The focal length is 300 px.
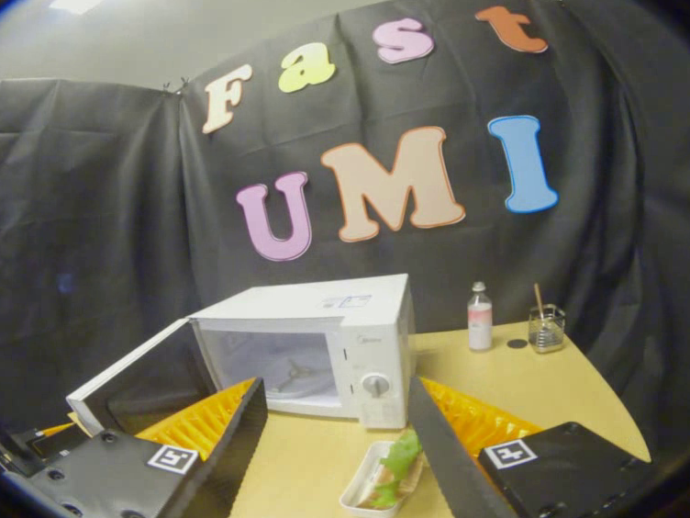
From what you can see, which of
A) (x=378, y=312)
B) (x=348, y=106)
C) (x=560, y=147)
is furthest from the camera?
(x=348, y=106)

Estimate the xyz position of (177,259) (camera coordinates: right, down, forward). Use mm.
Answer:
(-687, 3, 1073)

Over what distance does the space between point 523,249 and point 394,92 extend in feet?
2.15

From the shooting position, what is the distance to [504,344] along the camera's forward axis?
0.69 metres

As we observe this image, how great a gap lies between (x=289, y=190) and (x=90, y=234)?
2.723 ft

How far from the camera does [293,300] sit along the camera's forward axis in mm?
579

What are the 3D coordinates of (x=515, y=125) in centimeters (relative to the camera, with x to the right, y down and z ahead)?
(49.5, -43.4, 66.4)

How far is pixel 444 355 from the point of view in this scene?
2.317 ft

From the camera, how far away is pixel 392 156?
80.2 cm

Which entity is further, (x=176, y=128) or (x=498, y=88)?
(x=176, y=128)

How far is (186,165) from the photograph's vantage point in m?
1.08

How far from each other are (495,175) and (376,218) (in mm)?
377

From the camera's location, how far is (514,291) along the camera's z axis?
76.0 centimetres

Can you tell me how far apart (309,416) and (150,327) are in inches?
30.73

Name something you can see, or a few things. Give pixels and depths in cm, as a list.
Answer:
- white microwave oven (335, 343): 44.7 cm

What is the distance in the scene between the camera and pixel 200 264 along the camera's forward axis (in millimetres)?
1119

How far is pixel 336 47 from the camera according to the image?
790 millimetres

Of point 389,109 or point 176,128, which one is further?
point 176,128
